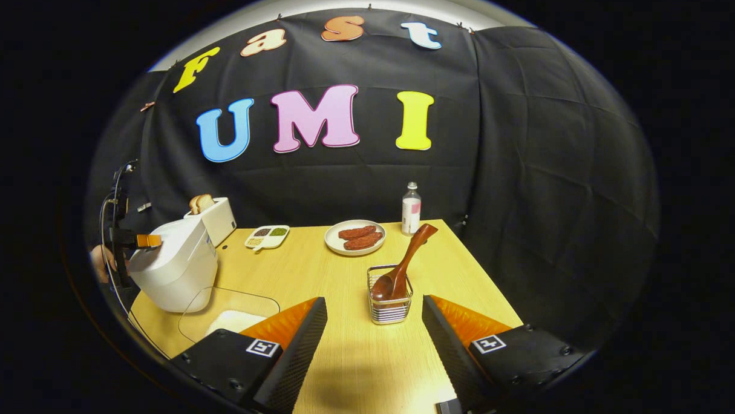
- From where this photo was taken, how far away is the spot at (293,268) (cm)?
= 49.1
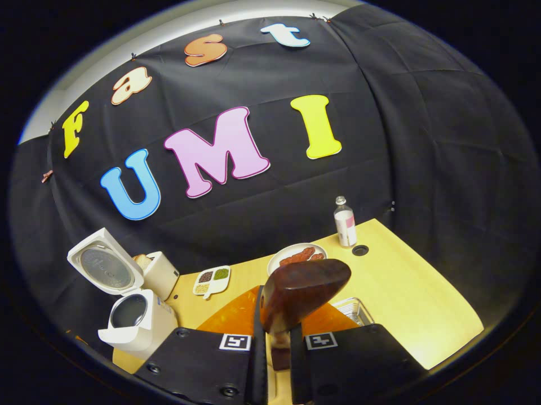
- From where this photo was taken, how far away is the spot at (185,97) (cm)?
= 54.5
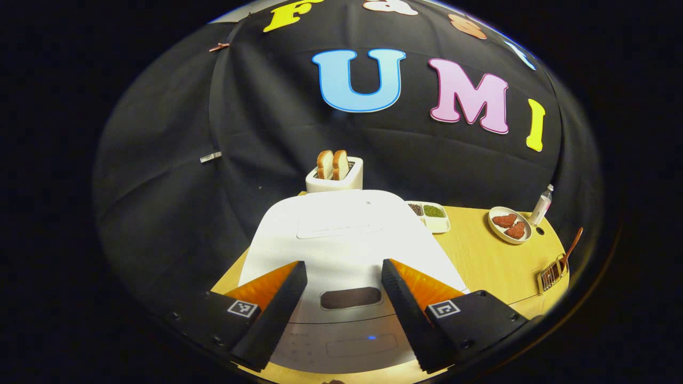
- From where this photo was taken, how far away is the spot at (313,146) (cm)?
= 61.6
